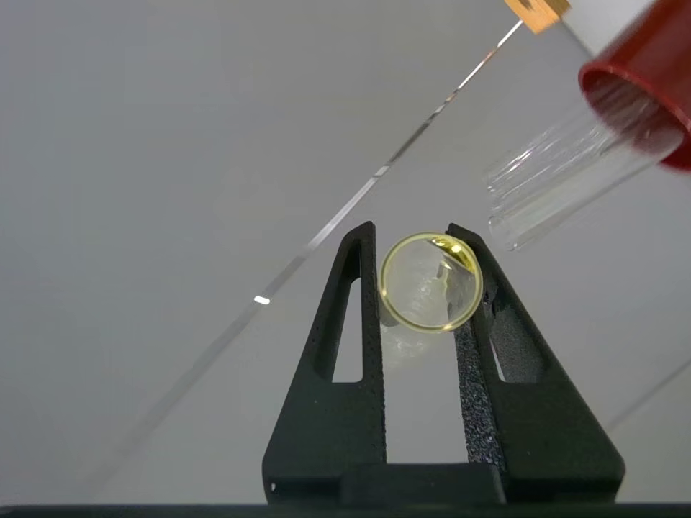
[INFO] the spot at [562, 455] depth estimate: 7 cm
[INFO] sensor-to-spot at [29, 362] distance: 55 cm
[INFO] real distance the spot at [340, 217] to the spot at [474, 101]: 18 cm
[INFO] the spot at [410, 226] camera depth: 48 cm
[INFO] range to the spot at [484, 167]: 46 cm
